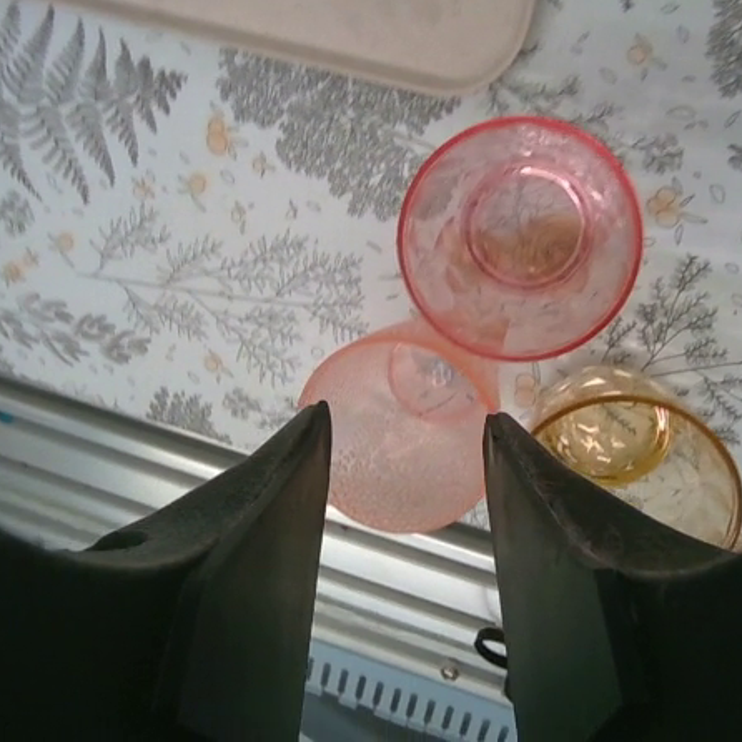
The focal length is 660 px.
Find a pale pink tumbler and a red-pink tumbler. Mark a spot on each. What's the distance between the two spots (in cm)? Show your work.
Pale pink tumbler: at (378, 426), depth ≈ 24.1 cm
Red-pink tumbler: at (519, 242), depth ≈ 31.0 cm
Gap in the image plane ≈ 10.0 cm
Depth gap = 31.0 − 24.1 = 6.9 cm
Total distance = √(gap in the image plane² + depth gap²) = √(10.0² + 6.9²) = 12.1 cm
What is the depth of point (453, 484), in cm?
23.9
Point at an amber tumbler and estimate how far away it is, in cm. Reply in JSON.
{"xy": [636, 453], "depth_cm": 32.1}
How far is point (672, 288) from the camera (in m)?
0.30
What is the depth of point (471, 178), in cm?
29.8
